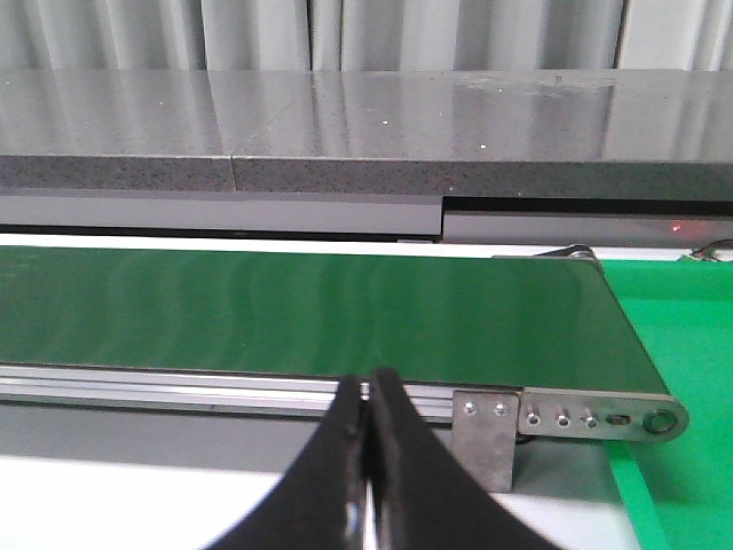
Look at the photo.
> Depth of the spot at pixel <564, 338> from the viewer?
32.9 cm.
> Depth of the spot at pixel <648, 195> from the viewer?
55.4 cm.
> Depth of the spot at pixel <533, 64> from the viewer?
111.8 cm.
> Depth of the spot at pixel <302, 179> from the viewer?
58.7 cm.
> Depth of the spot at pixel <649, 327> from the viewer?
45.4 cm.
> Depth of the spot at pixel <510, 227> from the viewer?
60.3 cm.
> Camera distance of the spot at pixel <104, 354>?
32.3 cm.
